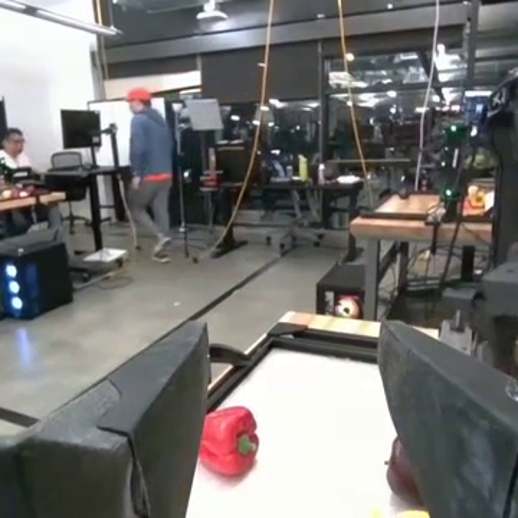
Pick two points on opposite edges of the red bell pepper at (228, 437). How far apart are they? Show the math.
Physical span ≈ 7.2 cm
Endpoints: (228, 407), (228, 475)
Span in pixels = 475 − 407 = 68 px
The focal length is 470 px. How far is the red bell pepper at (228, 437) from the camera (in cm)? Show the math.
Distance from the camera = focal length × physical span / span in pixels = 470 × 7.2 / 68 = 49.8 cm
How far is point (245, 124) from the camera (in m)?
4.45
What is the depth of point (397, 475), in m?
0.48
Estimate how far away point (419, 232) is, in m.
1.87
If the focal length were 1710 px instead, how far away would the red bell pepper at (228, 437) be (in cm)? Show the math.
Distance from the camera = focal length × physical span / span in pixels = 1710 × 7.2 / 68 = 181.1 cm
